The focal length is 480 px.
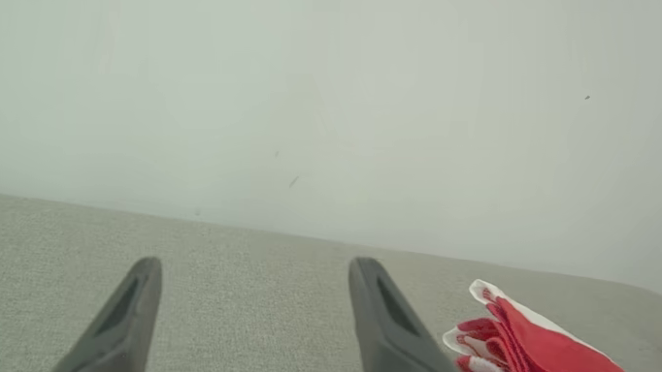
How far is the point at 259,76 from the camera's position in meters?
0.564

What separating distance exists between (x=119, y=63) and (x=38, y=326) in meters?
0.353

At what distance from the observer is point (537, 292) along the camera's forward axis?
0.518m

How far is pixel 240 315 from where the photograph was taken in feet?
1.023

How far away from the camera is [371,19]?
57.8 cm

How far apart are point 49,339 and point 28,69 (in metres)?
0.372

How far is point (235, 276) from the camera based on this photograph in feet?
1.168

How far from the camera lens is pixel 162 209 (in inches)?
23.27

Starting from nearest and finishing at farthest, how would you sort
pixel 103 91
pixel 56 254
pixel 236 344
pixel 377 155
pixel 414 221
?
pixel 236 344
pixel 56 254
pixel 103 91
pixel 377 155
pixel 414 221

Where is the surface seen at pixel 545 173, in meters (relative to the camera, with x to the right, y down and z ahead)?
(0.300, -0.016, 0.735)

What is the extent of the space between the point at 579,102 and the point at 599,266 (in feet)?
0.992

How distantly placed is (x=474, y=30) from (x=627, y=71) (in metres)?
0.239

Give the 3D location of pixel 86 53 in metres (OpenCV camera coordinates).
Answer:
(-0.270, -0.149, 0.498)

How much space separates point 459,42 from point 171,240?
0.431 meters

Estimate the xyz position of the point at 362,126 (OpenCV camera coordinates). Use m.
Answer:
(0.037, -0.076, 0.626)

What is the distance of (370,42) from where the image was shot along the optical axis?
23.13 inches

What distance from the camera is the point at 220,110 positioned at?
56.6 centimetres

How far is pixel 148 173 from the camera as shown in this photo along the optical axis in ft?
1.864

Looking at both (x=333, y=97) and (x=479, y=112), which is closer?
(x=333, y=97)

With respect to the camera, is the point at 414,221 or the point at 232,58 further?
the point at 414,221

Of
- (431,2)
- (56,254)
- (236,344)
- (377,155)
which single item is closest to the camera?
(236,344)

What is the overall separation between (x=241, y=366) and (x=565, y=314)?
0.345 metres

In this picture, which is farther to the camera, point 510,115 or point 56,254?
point 510,115
